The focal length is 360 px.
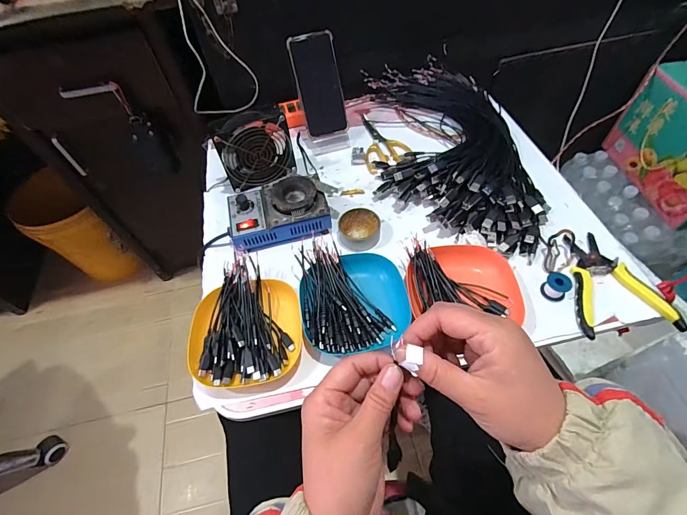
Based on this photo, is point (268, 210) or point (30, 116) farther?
point (30, 116)

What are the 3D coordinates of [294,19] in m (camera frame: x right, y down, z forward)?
(-0.087, -0.421, 0.631)

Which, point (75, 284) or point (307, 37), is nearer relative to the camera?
point (307, 37)

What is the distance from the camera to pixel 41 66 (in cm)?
59.9

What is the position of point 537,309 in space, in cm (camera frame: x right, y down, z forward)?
(25.2, 6.7, 46.4)

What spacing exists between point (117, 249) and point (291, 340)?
869 mm

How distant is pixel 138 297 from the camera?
1.101 meters

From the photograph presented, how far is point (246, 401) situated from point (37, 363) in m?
0.980

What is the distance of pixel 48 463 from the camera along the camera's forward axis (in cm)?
85.0

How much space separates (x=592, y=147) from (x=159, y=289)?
1350mm

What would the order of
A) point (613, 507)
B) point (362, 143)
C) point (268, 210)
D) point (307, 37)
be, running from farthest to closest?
point (362, 143) > point (307, 37) > point (268, 210) > point (613, 507)

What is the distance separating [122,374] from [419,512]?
855 mm

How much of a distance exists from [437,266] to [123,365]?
37.09 inches

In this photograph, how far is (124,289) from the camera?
1130 millimetres

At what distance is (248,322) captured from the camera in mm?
454

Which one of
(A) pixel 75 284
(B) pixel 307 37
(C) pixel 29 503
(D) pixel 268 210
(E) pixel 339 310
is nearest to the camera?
(E) pixel 339 310

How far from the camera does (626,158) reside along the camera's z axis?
945 mm

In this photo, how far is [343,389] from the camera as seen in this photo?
27.0 centimetres

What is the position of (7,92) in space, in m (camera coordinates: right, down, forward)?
(-0.582, -0.287, 0.619)

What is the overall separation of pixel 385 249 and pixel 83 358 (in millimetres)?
979

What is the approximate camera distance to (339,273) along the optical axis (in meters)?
0.486

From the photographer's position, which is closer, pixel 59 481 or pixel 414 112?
pixel 414 112

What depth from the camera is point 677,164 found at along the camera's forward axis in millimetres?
818
